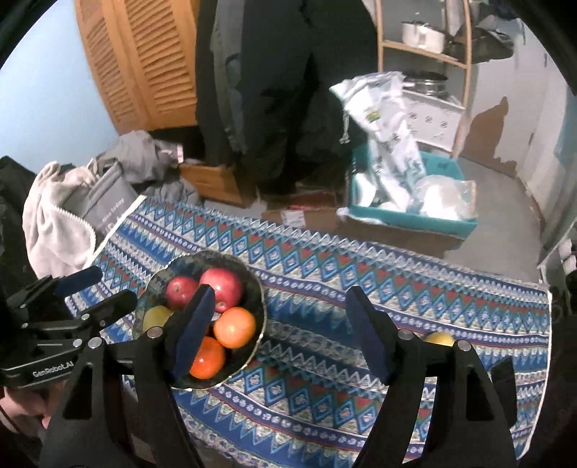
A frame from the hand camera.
40in — is point (x=265, y=91) closer than that to the camera? Yes or no?
Answer: yes
depth from camera for point (x=249, y=292)
[inches] Number only.
Answer: 12.8
What's the camera depth reading for point (x=141, y=109) in inches? Number only.
Answer: 28.7
40in: is point (x=305, y=101) farther than that from the camera? Yes or no?
Answer: no
